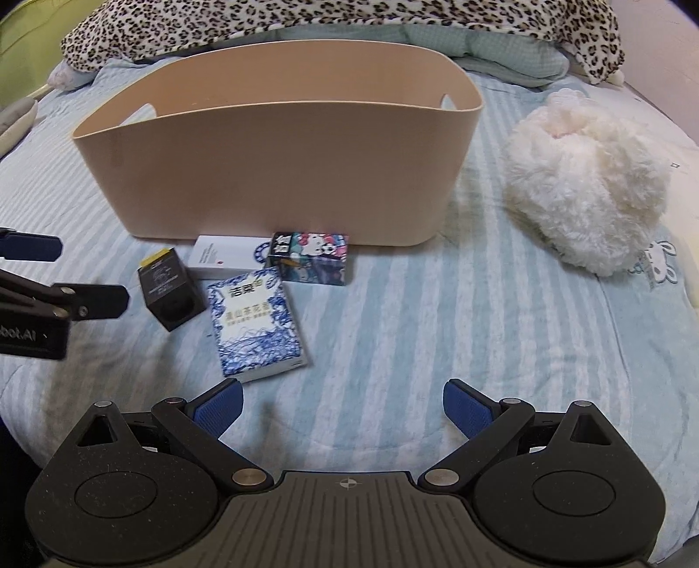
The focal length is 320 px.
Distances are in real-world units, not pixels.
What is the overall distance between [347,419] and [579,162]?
0.265m

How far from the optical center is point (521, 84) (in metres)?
0.552

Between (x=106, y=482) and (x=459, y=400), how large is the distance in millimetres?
118

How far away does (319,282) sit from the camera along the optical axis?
0.222 metres

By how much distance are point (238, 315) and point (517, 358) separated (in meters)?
0.179

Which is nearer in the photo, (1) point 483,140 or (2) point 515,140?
(2) point 515,140

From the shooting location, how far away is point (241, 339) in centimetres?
17.5

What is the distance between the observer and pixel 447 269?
0.231 m

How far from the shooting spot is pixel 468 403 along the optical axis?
0.112 metres

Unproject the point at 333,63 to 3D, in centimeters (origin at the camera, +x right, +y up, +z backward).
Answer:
(-1.4, 24.9, -26.6)

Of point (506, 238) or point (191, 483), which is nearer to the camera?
point (191, 483)

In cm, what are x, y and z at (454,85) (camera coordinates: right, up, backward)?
(8.6, 17.9, -20.9)

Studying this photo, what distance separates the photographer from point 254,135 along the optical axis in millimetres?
151

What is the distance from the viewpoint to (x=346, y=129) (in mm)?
149

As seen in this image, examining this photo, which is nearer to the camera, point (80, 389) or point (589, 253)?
point (80, 389)

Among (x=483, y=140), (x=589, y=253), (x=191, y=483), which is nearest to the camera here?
(x=191, y=483)

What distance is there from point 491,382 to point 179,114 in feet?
0.785

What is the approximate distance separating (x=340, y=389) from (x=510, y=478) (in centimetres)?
13.7

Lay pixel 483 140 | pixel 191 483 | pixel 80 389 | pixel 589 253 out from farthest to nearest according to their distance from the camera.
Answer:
pixel 483 140
pixel 589 253
pixel 80 389
pixel 191 483

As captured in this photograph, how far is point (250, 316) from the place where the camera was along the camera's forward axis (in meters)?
0.183

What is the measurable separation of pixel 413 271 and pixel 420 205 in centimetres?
5.2

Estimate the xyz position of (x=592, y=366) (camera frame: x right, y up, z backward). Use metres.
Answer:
(0.182, -0.044, -0.189)

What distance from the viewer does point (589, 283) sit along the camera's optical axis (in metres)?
0.237
